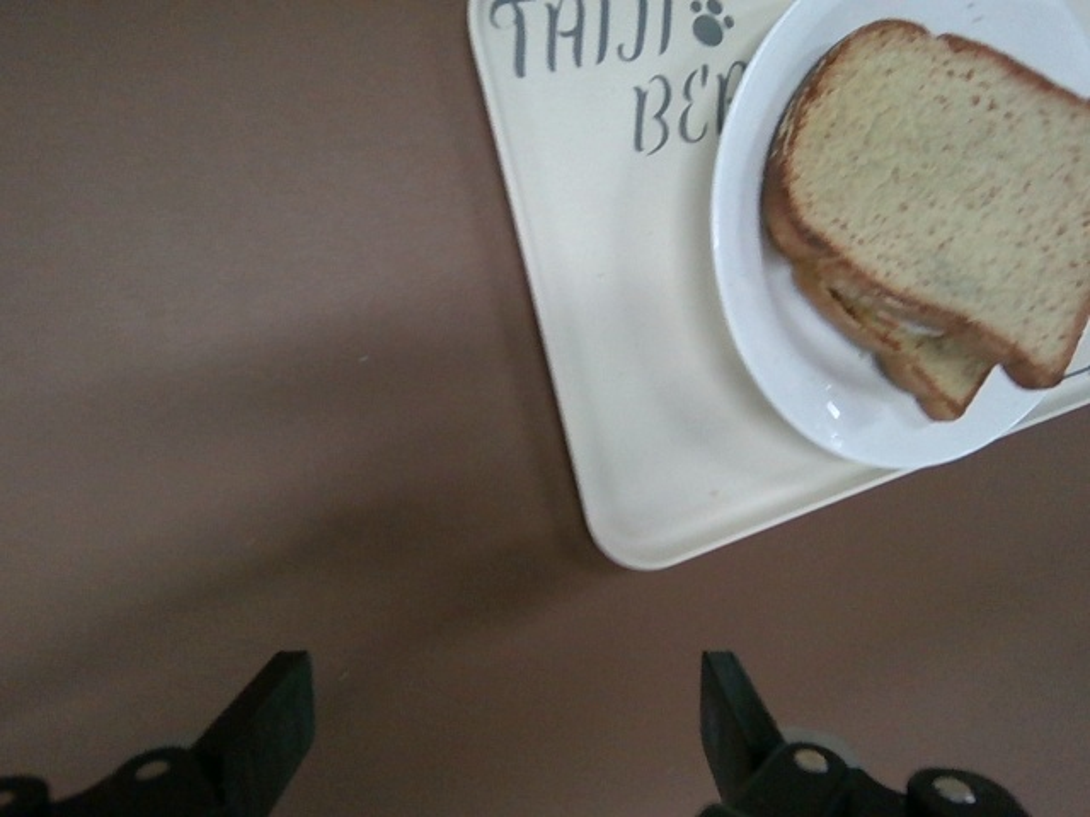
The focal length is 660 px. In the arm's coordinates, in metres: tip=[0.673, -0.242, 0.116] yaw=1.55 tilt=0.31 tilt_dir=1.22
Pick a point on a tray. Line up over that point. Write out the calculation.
Tray: pixel (631, 394)
Going straight down, the gripper lands at: (442, 513)
Gap right in the image ≈ 0.086 m
Gap up in the image ≈ 0.046 m
Image right, in the arm's axes = (cos(yaw), sin(yaw)) = (cos(1.55), sin(1.55)) = (0.021, 1.000)
Image up, in the arm's axes = (-sin(yaw), cos(yaw)) = (-1.000, 0.021)
Move = gap right × image right + gap up × image up = 0.086 × (0.021, 1.000) + 0.046 × (-1.000, 0.021) = (-0.044, 0.087) m
Goal = tip + move = (0.673, -0.242) + (-0.044, 0.087) = (0.629, -0.155) m
Length of the move = √((-0.044)² + 0.087²) = 0.097 m
Lined up before moving (within 0.02 m)? 0.097 ≥ 0.02, so no
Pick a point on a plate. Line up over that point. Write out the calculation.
Plate: pixel (803, 358)
Going straight down, the gripper lands at: (442, 513)
Gap right in the image ≈ 0.169 m
Gap up in the image ≈ 0.059 m
Image right, in the arm's axes = (cos(yaw), sin(yaw)) = (cos(1.55), sin(1.55)) = (0.021, 1.000)
Image up, in the arm's axes = (-sin(yaw), cos(yaw)) = (-1.000, 0.021)
Move = gap right × image right + gap up × image up = 0.169 × (0.021, 1.000) + 0.059 × (-1.000, 0.021) = (-0.055, 0.170) m
Goal = tip + move = (0.673, -0.242) + (-0.055, 0.170) = (0.618, -0.072) m
Length of the move = √((-0.055)² + 0.170²) = 0.179 m
Lined up before moving (within 0.02 m)? 0.179 ≥ 0.02, so no
